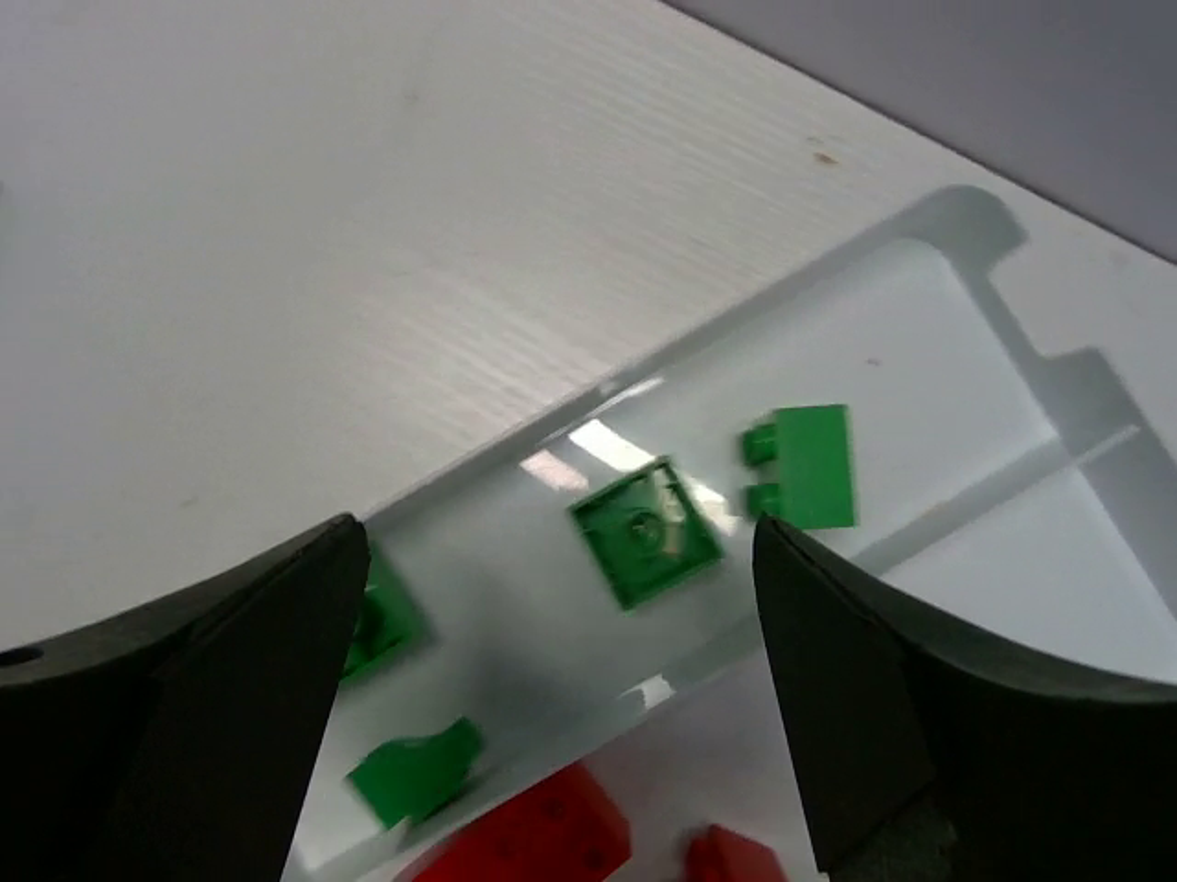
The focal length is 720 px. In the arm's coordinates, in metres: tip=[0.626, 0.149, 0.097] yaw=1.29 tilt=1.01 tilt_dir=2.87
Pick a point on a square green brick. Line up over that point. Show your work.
Square green brick: pixel (644, 528)
Spot straight below the gripper: (571, 535)
Offset right in the image ≈ 0.021 m
Offset up in the image ≈ 0.002 m
Image right, in the arm's axes = (cos(yaw), sin(yaw)) = (cos(1.29), sin(1.29)) = (0.277, 0.961)
Image up, in the arm's axes = (-sin(yaw), cos(yaw)) = (-0.961, 0.277)
Move = offset right × image right + offset up × image up = 0.021 × (0.277, 0.961) + 0.002 × (-0.961, 0.277) = (0.004, 0.021) m
Goal = tip + move = (0.626, 0.149) + (0.004, 0.021) = (0.630, 0.170) m
Length of the move = √(0.004² + 0.021²) = 0.021 m
Lined up before moving (within 0.02 m)? 0.021 ≥ 0.02, so no
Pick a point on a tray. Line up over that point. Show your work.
Tray: pixel (1012, 469)
Spot straight below the gripper: (571, 535)
Offset right in the image ≈ 0.133 m
Offset up in the image ≈ 0.021 m
Image right, in the arm's axes = (cos(yaw), sin(yaw)) = (cos(1.29), sin(1.29)) = (0.277, 0.961)
Image up, in the arm's axes = (-sin(yaw), cos(yaw)) = (-0.961, 0.277)
Move = offset right × image right + offset up × image up = 0.133 × (0.277, 0.961) + 0.021 × (-0.961, 0.277) = (0.017, 0.134) m
Goal = tip + move = (0.626, 0.149) + (0.017, 0.134) = (0.643, 0.283) m
Length of the move = √(0.017² + 0.134²) = 0.135 m
Lined up before moving (within 0.02 m)? 0.135 ≥ 0.02, so no
